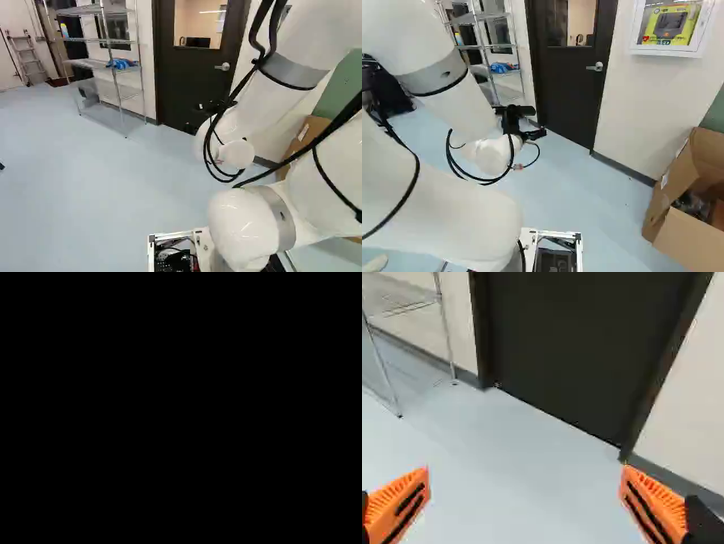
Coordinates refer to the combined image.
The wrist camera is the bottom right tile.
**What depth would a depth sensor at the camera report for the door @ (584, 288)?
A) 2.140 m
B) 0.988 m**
B) 0.988 m

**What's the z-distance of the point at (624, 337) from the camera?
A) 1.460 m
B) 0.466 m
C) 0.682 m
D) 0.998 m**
D) 0.998 m

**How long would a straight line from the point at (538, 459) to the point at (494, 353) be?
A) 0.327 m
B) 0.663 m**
B) 0.663 m

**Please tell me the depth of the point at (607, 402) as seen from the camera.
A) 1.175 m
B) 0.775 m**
A) 1.175 m

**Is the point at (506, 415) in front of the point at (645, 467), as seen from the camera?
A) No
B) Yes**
A) No

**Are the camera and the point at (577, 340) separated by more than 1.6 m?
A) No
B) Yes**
A) No

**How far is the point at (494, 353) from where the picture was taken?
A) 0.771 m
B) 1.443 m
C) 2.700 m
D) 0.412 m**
B) 1.443 m

